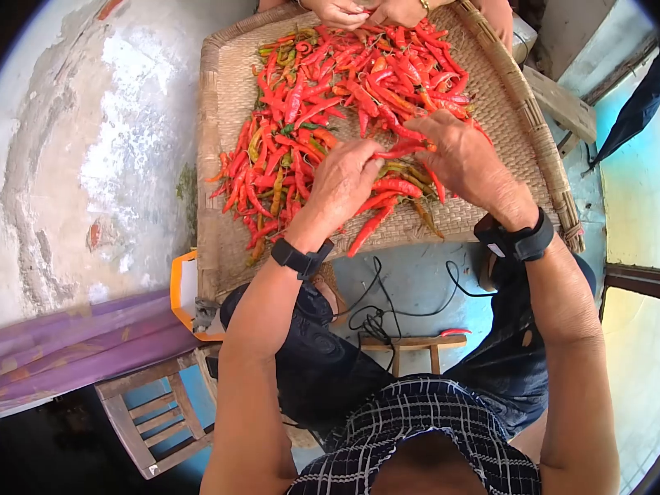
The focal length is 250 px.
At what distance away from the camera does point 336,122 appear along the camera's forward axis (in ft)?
1.392

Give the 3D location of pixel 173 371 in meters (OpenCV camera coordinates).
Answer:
(-0.374, 0.287, 0.461)

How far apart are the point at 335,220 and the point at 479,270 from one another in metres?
0.547

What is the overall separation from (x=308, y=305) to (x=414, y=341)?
40.7 cm

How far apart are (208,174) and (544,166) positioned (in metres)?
0.567

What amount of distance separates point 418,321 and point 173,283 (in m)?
0.699

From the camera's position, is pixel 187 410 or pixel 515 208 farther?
pixel 187 410

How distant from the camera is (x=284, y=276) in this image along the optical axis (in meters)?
0.275

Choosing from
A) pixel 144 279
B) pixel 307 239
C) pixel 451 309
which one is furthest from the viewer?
pixel 451 309

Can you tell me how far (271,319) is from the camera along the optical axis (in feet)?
0.905

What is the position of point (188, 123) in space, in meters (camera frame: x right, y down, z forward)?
(-0.456, -0.396, 0.646)

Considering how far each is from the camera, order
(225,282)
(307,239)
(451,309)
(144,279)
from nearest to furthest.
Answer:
(307,239), (225,282), (144,279), (451,309)

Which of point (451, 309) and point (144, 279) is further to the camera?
point (451, 309)

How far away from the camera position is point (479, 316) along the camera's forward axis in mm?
640

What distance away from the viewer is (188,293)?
616mm

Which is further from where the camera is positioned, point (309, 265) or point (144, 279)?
point (144, 279)

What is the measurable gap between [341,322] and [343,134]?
0.509 meters

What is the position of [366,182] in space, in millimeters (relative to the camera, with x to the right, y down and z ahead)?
(44, -79, 297)

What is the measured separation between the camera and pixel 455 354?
64.3 centimetres

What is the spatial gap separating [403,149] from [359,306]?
51.0cm

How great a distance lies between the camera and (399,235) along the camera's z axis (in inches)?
14.54

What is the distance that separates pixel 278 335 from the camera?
0.289 m

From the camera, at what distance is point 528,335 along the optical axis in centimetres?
25.1
